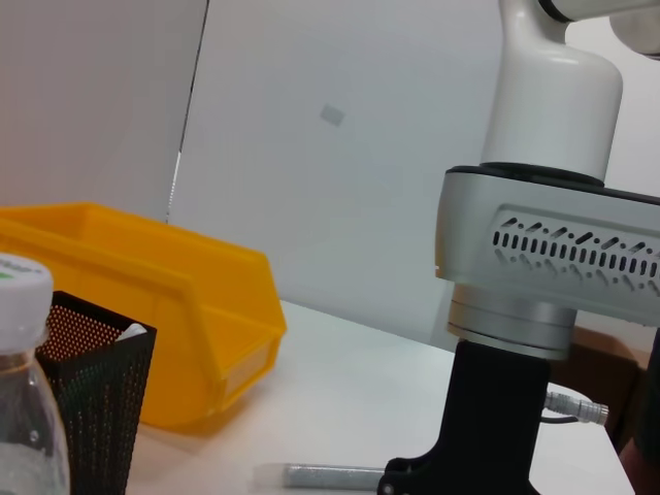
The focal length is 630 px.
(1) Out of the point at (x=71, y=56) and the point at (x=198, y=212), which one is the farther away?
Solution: The point at (x=198, y=212) is further.
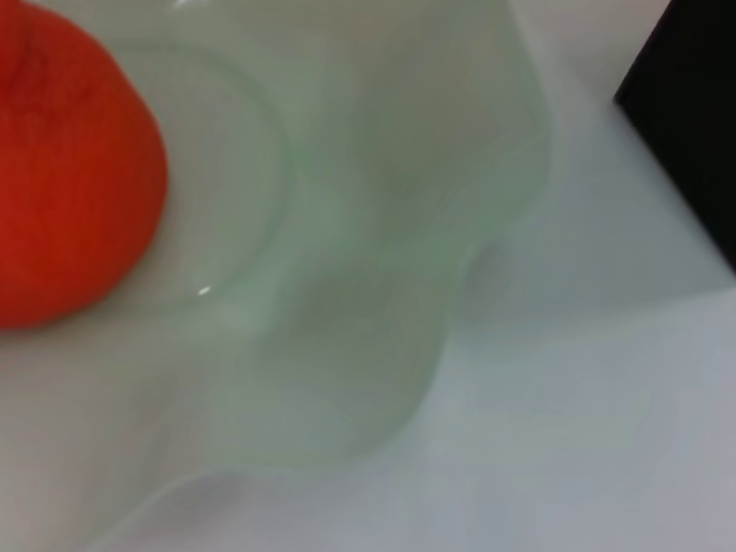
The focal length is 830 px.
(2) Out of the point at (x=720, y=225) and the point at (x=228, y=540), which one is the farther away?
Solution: The point at (x=720, y=225) is further.
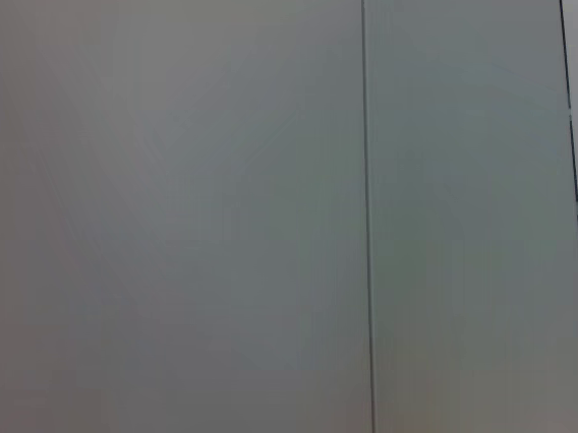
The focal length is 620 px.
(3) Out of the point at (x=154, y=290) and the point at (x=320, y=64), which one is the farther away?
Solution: The point at (x=320, y=64) is further.
